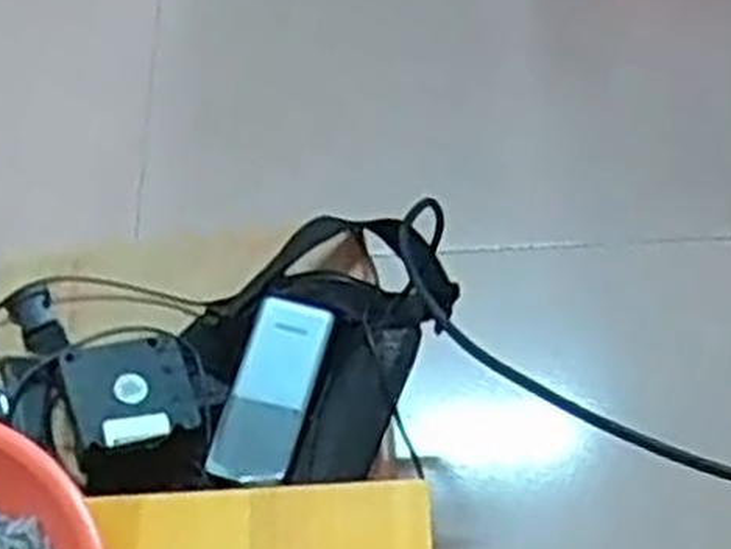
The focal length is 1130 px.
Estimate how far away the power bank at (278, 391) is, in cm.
73.4
